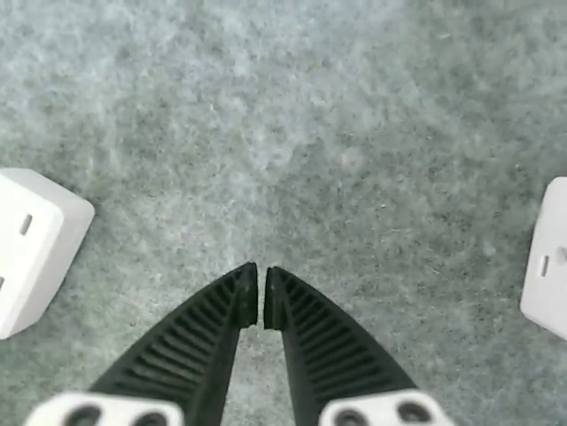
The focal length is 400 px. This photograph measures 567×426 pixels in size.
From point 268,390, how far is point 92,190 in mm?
95

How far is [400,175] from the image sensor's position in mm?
138

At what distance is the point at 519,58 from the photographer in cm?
13.3

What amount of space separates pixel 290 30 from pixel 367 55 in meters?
0.027

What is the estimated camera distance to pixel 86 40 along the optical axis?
0.434 ft

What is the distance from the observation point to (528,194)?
13.9cm

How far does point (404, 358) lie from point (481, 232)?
0.054m

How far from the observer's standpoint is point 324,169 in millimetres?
138

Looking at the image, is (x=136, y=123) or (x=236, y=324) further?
(x=136, y=123)

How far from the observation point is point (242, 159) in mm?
137

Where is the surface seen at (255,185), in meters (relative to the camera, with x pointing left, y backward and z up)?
(0.013, -0.138, 0.010)

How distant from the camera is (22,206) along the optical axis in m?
0.121

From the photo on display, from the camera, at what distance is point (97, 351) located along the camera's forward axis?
0.146 m

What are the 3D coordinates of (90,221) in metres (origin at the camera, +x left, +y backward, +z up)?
(0.070, -0.140, -0.003)

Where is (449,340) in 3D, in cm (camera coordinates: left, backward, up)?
(-5.7, -14.6, -4.6)

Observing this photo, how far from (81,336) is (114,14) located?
0.368 feet

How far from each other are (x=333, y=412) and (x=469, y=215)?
93 millimetres

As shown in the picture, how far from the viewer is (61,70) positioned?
0.438 feet

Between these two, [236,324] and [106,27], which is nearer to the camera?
[236,324]

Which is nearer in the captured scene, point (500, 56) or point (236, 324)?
point (236, 324)

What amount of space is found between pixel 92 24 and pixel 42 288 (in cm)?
8.9
